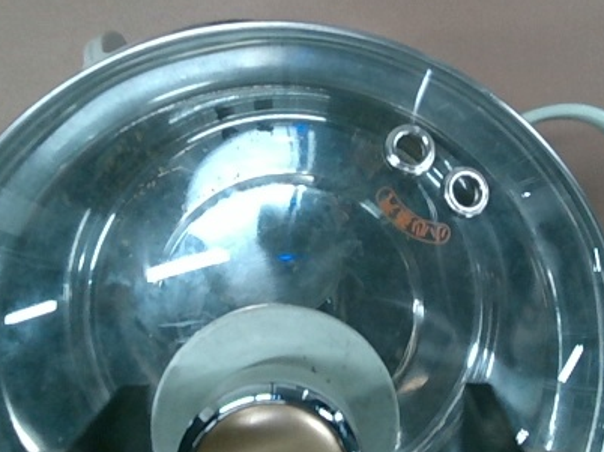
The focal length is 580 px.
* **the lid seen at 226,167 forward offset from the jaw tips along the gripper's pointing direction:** 4.2 centimetres
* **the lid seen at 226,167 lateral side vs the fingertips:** Left
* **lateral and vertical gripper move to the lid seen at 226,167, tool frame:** 3.0 centimetres to the left, then 6.3 centimetres up
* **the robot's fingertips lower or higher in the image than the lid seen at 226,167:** Lower
